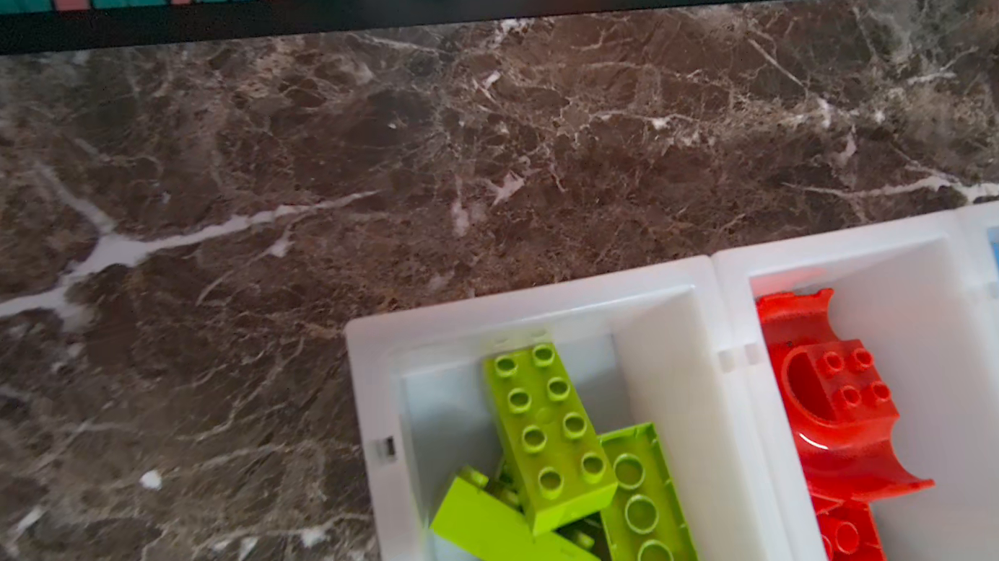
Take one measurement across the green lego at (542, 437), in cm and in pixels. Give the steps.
Real size ≈ 3.4 cm
Edges: (503, 452), (589, 420)
Size in the image = sqrt((589 - 503)^2 + (452 - 420)^2) = 92 px
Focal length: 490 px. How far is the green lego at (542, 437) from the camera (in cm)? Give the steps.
Distance = focal length * real size / size in the image = 490 * 3.4 / 92 = 18.1 cm
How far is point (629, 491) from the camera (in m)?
0.19
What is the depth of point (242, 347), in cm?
19.8
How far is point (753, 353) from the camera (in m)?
0.17
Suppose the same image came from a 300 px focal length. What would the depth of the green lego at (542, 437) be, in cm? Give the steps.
Distance = focal length * real size / size in the image = 300 * 3.4 / 92 = 11.1 cm
